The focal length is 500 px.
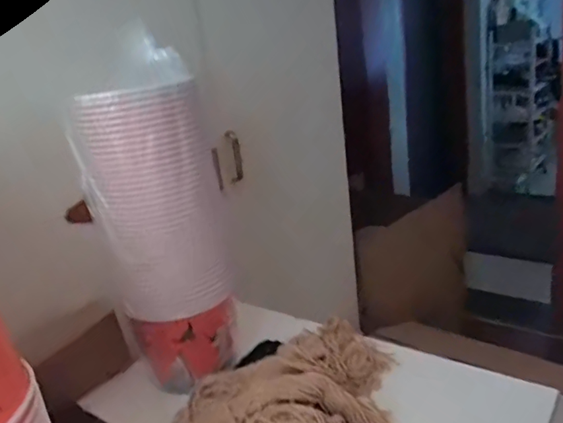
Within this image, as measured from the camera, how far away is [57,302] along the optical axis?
810 millimetres

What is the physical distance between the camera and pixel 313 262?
4.630ft

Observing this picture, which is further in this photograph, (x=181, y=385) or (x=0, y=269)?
(x=0, y=269)

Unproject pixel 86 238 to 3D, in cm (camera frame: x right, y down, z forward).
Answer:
(-31.2, 4.4, 79.5)

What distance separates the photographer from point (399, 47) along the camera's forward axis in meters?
2.148

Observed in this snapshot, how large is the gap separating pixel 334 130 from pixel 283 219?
0.308 meters

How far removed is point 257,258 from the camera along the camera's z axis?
4.721 feet

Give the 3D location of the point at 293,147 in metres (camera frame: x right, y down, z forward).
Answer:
(0.029, -0.157, 1.223)

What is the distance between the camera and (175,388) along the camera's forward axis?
709 millimetres

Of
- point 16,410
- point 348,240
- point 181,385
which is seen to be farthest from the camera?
point 348,240

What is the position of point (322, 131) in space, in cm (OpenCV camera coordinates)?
(9.7, -18.9, 117.7)

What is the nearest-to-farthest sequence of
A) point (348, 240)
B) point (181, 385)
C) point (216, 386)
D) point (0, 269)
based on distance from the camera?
1. point (216, 386)
2. point (181, 385)
3. point (0, 269)
4. point (348, 240)

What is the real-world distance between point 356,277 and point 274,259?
0.789 ft

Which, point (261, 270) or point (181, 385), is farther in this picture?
point (261, 270)

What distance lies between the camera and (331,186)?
4.101ft

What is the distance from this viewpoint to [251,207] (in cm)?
135.5

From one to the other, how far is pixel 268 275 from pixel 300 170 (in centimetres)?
36.5

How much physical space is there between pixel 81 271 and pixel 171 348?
0.236 meters

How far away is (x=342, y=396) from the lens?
58.1 cm

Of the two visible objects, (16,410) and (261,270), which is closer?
(16,410)

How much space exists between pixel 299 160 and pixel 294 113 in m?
0.130

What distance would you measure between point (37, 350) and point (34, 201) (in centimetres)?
24.1

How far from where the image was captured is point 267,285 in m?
1.469
